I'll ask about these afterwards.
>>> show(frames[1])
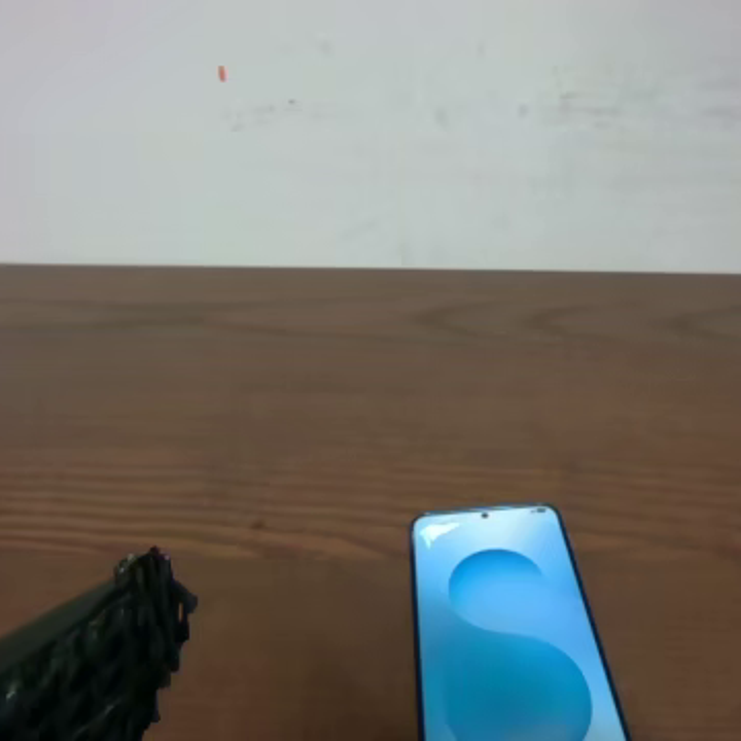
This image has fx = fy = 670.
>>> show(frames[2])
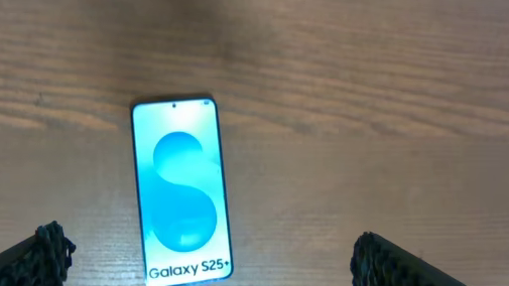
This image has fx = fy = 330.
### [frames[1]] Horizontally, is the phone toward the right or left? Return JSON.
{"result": "right"}

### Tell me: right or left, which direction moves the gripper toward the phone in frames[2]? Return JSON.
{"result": "left"}

